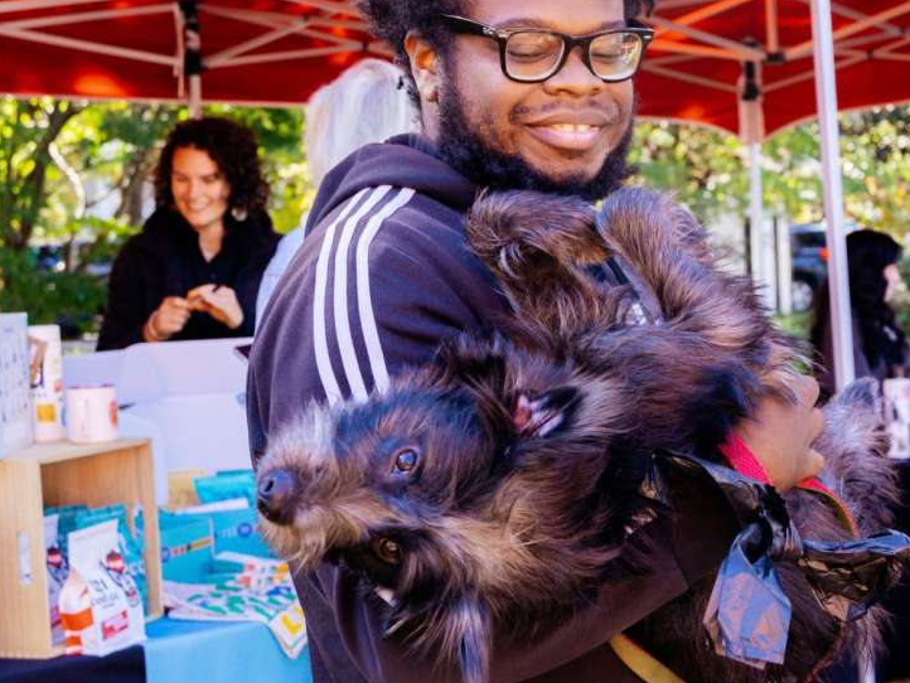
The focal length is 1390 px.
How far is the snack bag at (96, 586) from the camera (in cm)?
264.3
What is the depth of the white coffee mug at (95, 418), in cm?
282.4
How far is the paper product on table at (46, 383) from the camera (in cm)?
281.2
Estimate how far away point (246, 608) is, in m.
2.994
